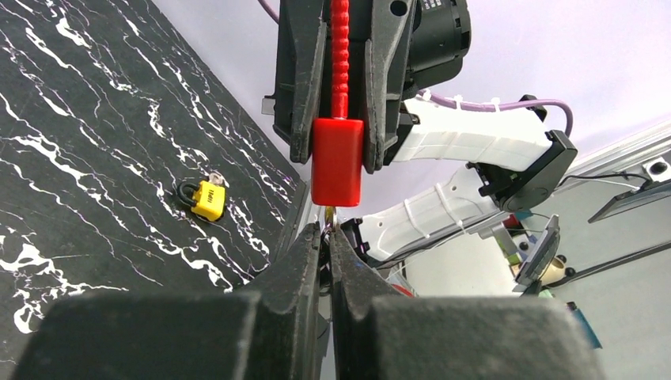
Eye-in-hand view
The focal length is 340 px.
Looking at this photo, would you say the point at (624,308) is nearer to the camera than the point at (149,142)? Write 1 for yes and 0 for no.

0

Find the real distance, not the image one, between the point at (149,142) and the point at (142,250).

15.9 cm

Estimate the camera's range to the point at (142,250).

37.8 cm

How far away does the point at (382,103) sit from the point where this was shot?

12.3 cm

